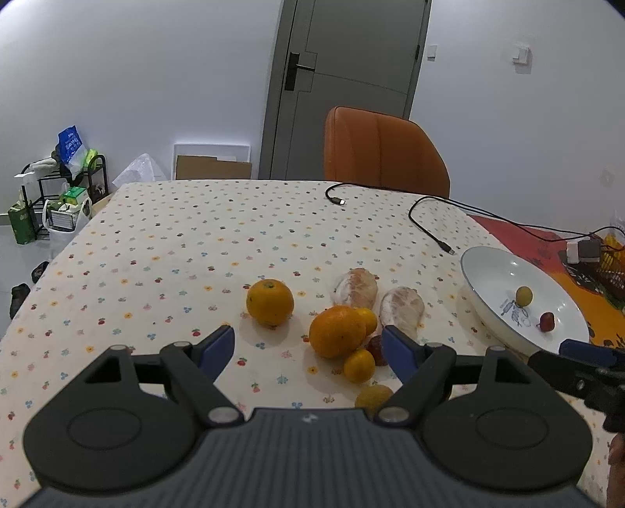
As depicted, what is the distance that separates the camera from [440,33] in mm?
1177

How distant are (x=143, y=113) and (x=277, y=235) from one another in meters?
1.558

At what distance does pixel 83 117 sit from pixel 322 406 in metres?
1.971

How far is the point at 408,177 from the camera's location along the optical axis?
789mm

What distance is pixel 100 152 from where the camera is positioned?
1.356m

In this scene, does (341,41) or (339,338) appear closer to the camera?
(339,338)

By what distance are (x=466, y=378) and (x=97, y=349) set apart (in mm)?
243

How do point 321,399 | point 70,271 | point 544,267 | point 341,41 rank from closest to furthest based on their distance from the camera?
point 321,399
point 70,271
point 544,267
point 341,41

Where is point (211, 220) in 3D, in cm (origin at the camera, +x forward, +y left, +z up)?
(37.4, 13.2, 5.5)

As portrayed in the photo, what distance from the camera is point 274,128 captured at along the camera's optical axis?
1.549m

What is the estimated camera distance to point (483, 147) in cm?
106.9

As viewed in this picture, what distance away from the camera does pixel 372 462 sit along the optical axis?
0.042 m

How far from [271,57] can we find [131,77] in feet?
2.685

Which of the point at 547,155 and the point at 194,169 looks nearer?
the point at 547,155

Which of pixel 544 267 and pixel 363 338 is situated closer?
pixel 363 338

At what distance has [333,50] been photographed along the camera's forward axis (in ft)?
4.391

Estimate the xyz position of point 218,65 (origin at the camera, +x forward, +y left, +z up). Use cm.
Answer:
(128.3, 50.2, 107.6)

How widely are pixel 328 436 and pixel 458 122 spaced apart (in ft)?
5.130

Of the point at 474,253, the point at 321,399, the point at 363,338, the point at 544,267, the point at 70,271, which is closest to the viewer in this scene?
the point at 321,399

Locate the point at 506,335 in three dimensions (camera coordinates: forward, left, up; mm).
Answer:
(228, -191, -73)

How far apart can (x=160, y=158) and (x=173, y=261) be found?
1547 mm

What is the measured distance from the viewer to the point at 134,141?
1393 millimetres

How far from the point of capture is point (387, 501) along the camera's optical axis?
0.111ft
